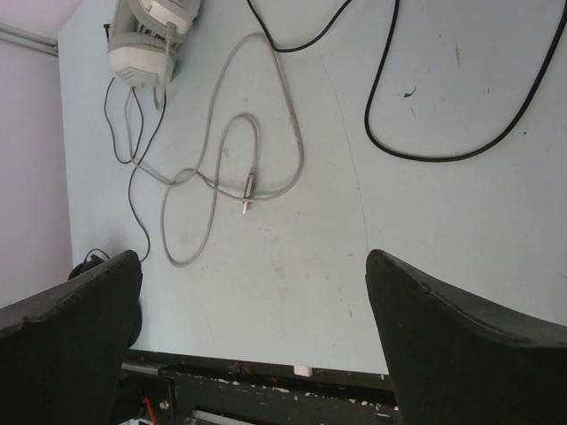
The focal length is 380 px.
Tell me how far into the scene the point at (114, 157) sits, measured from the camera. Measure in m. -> around 0.67 metres
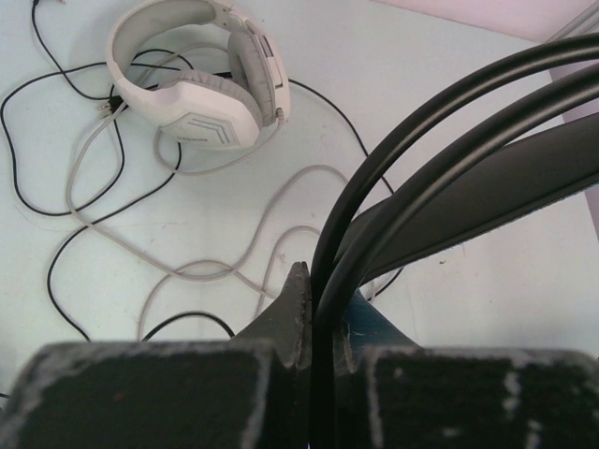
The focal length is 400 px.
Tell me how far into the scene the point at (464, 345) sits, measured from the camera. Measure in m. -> around 0.54 metres
